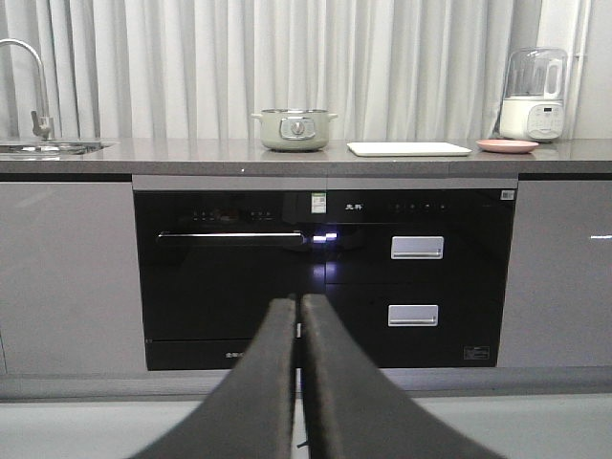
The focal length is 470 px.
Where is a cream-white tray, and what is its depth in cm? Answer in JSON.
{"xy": [408, 148], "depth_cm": 163.4}
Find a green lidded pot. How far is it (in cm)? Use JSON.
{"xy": [294, 128], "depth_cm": 153.6}
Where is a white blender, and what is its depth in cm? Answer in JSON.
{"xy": [534, 94], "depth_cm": 186.8}
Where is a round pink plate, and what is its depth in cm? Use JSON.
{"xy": [508, 146], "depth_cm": 154.0}
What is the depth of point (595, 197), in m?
1.455
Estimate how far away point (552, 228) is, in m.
1.479
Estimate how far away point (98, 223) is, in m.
1.436
